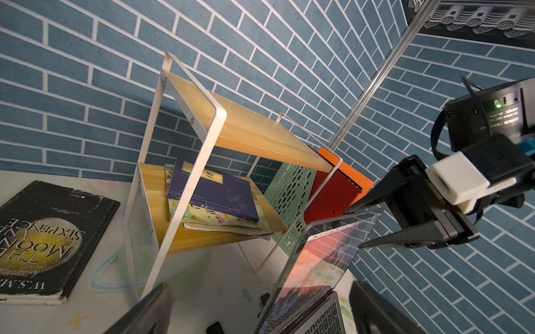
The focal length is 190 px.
(1) Sideways move to line up with the laptop lid @ x=326, y=249, please.
Solution: right by 7.1cm
